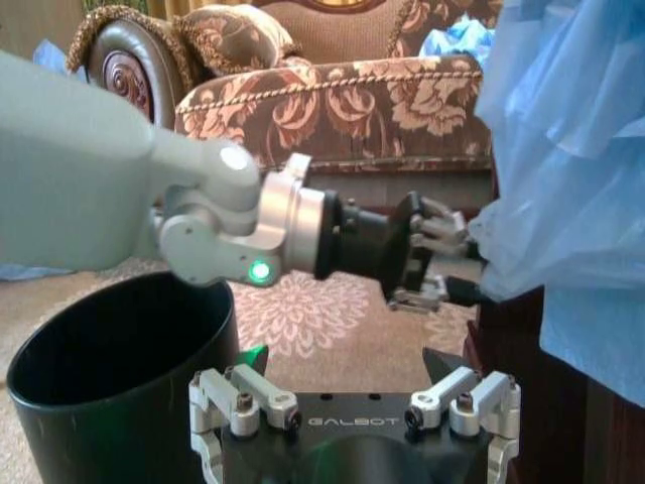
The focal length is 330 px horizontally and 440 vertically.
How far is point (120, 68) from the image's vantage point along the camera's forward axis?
1.009 m

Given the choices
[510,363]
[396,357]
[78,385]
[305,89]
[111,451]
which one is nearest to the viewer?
[111,451]

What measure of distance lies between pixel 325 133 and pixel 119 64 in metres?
0.676

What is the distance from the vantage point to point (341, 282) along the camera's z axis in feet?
3.300

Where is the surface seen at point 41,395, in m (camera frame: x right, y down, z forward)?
(-0.298, 0.117, 0.340)

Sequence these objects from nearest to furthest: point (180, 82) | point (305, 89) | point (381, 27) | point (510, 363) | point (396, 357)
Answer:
point (510, 363) < point (396, 357) < point (305, 89) < point (180, 82) < point (381, 27)

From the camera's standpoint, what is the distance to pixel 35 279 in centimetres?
110.4

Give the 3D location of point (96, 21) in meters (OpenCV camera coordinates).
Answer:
(-0.699, -0.515, 0.986)

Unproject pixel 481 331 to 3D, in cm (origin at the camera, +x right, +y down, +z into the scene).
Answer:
(30.9, 12.5, 64.7)

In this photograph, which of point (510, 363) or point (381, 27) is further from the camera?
point (381, 27)

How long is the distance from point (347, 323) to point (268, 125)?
464mm

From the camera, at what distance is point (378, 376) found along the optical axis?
0.691 meters

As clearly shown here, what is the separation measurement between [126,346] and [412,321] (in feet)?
2.069

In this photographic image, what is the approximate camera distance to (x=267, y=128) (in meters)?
0.921

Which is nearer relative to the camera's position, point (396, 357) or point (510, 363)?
point (510, 363)

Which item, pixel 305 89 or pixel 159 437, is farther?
pixel 305 89

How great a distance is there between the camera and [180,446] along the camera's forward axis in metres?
0.316

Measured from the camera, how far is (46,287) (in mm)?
1060

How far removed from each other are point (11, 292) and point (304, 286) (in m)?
0.947

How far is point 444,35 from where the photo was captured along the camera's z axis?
116.0 centimetres

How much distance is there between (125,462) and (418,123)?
799mm

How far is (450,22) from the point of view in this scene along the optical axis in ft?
4.331

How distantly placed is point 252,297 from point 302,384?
0.341 m
